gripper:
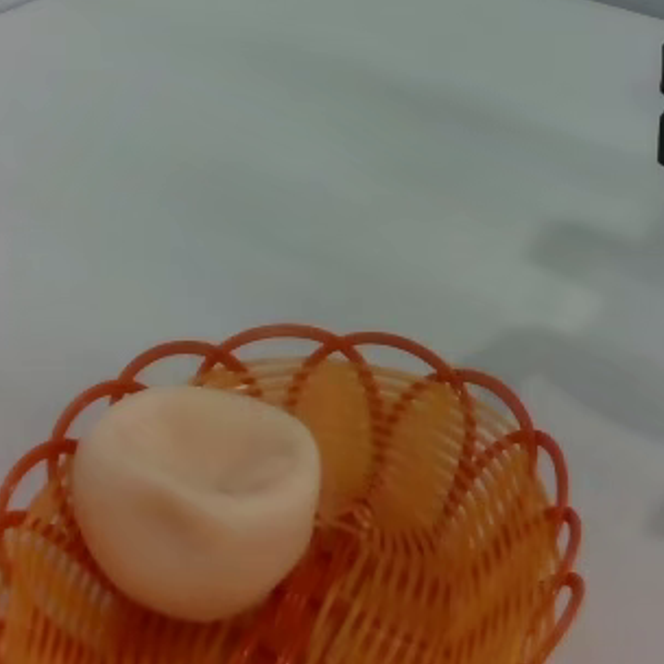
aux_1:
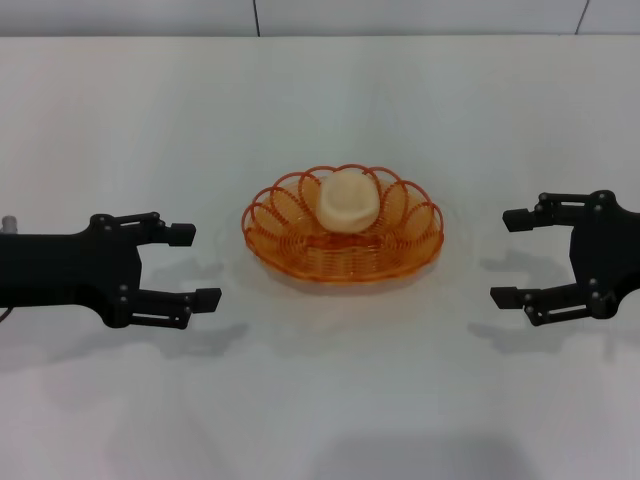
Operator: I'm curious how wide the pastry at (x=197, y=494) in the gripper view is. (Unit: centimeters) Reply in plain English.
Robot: Approximately 6.1 centimeters.
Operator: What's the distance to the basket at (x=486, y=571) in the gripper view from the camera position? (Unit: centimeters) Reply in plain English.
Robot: 34.2 centimeters, roughly.
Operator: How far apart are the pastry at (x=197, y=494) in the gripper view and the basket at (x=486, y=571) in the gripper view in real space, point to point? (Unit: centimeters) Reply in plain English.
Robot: roughly 8.1 centimeters
